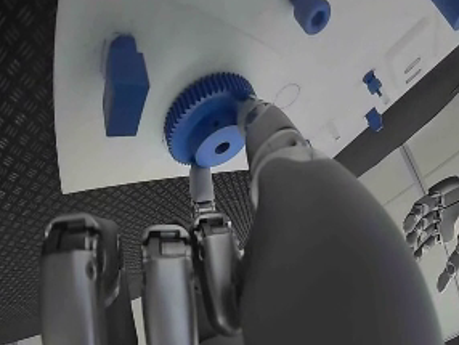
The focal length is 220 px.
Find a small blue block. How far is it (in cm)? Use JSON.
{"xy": [125, 93], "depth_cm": 6.0}
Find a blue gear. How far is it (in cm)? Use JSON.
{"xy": [199, 127], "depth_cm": 11.5}
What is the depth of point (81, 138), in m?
0.092
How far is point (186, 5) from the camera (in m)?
0.070
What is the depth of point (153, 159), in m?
0.144
